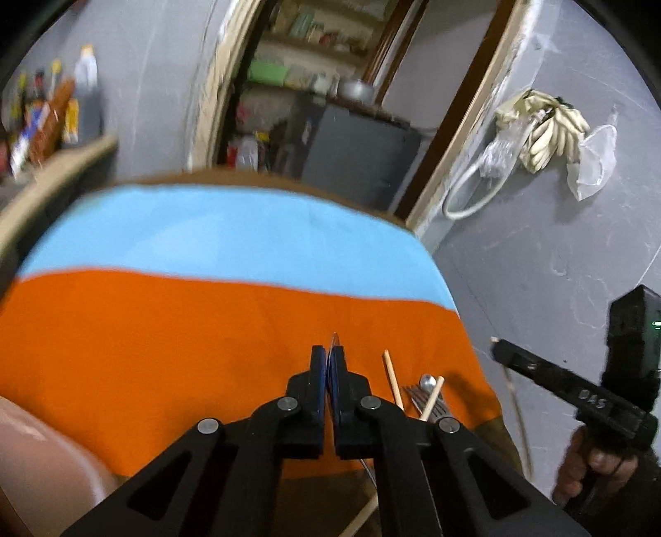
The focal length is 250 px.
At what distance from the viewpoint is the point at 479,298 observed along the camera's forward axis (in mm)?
696

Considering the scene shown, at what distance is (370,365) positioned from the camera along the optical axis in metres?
0.20

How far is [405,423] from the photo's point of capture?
6.7 cm

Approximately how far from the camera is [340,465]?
5.13 inches

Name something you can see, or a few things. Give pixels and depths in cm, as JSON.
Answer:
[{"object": "desk", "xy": [165, 351], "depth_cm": 13.8}]

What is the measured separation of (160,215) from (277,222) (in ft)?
0.43

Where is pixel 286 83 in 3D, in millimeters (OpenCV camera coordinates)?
(-266, -1349, 1262)

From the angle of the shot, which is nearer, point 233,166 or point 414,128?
point 414,128

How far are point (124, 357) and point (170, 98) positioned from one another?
0.57 meters

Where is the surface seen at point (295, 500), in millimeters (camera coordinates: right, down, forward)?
(-17, 120, 106)

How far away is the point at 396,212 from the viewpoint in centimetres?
90.7

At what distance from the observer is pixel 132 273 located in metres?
0.16

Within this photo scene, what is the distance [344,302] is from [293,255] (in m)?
0.07

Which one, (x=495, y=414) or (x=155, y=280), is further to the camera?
(x=495, y=414)

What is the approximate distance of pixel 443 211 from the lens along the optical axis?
649 mm

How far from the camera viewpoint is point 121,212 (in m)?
0.20

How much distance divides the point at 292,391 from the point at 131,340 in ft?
0.41

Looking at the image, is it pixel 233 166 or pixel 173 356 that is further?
pixel 233 166
